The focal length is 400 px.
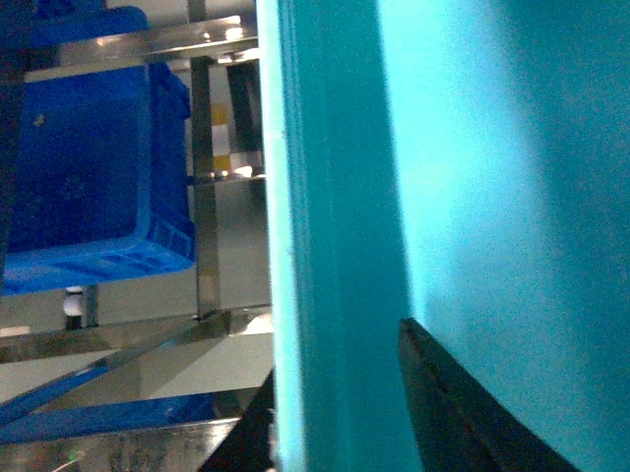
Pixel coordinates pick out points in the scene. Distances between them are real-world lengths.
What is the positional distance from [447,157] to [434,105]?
0.083 feet

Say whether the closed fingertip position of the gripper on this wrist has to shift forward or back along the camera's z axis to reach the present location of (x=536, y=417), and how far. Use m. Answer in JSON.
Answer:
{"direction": "forward", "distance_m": 0.039}

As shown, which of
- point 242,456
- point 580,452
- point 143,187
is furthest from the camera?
point 143,187

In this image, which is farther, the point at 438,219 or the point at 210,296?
the point at 210,296

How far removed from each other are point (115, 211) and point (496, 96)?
0.572 metres

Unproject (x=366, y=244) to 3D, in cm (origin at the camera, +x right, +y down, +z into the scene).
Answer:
(2.0, 0.0, 16.7)

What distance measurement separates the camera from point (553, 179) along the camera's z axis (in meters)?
0.167

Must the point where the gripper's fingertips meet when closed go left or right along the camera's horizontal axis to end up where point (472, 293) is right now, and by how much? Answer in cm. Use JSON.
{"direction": "right", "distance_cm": 5.1}

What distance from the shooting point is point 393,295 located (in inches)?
6.23

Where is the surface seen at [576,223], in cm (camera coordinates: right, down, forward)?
(10.6, -0.9, 16.4)

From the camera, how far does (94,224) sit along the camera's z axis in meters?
0.599

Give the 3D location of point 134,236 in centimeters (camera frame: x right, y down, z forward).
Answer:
(-20.0, -1.0, 43.6)

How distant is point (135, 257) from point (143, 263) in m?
0.034

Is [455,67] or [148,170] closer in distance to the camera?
[455,67]

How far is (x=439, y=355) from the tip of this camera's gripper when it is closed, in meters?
0.022

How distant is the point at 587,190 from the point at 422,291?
83mm

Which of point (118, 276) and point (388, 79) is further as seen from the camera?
point (118, 276)

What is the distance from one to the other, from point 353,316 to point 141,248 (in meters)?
0.361

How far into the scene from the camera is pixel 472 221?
0.163 metres

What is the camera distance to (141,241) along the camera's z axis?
43.3cm

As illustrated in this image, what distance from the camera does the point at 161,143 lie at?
50.4 centimetres

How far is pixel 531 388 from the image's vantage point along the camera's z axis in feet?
0.483

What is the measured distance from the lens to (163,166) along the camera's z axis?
1.629ft

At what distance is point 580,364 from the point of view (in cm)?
15.2

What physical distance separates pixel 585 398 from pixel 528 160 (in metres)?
0.096

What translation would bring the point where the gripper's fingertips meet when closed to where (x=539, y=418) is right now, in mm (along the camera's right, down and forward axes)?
(70, 39, 41)

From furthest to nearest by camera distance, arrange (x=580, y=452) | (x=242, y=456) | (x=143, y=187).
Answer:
(x=143, y=187) → (x=580, y=452) → (x=242, y=456)
